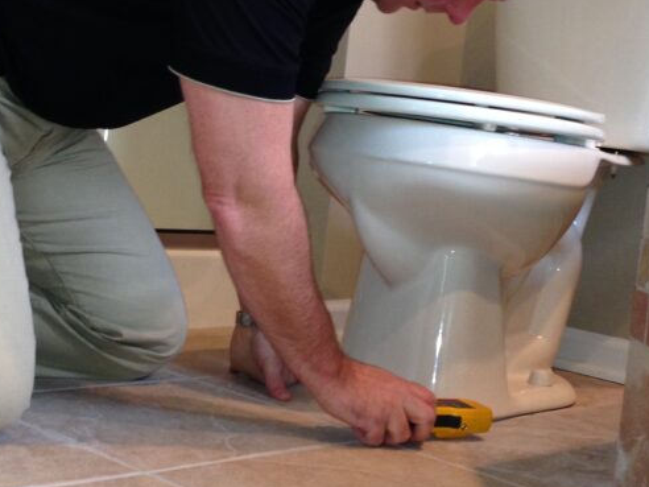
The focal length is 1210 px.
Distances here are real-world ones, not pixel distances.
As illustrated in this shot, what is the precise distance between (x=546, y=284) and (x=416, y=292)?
48 cm

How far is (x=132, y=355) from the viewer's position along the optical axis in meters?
1.64

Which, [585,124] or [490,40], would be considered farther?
[490,40]

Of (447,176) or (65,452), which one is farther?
(447,176)

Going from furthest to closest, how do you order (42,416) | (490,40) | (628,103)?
(490,40) > (628,103) > (42,416)

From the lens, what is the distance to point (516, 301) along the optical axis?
212 centimetres

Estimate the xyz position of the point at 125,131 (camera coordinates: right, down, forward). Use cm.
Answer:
(-39, -22, 241)

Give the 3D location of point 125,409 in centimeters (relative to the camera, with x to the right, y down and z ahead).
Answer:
(-25, 21, 154)

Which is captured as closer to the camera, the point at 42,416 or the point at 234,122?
the point at 234,122

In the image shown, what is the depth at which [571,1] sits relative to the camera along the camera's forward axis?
213cm

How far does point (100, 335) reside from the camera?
1.62 m

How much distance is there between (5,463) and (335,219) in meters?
1.27

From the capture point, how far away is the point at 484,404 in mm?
1739

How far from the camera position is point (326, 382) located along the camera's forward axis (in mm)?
1339

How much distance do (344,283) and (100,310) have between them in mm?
922

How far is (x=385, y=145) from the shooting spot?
1583 mm

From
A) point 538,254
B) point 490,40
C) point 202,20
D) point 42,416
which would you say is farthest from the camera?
point 490,40

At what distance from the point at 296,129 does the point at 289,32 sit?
466mm

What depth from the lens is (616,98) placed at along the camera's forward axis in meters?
2.10

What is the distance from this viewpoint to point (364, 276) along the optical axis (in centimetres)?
183

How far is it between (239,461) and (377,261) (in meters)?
0.47

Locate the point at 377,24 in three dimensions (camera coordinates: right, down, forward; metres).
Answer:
(0.11, -0.44, 2.43)

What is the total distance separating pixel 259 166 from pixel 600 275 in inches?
54.1
